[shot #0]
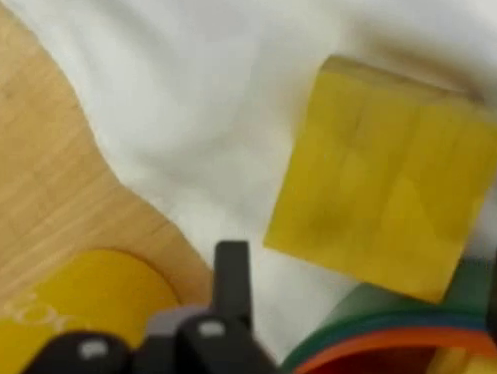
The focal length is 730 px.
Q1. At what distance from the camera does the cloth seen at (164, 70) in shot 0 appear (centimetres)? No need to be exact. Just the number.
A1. 25

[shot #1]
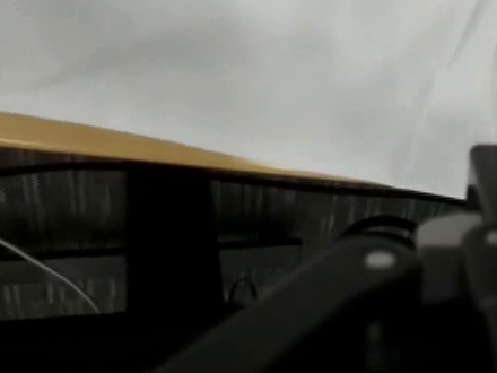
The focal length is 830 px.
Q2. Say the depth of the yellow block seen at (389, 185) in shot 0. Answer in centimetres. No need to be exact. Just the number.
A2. 19

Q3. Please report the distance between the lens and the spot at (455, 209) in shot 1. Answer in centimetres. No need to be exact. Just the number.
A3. 35

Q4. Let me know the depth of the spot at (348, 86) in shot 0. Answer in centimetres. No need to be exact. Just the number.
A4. 19

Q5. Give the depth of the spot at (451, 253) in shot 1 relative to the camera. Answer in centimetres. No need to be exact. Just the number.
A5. 13

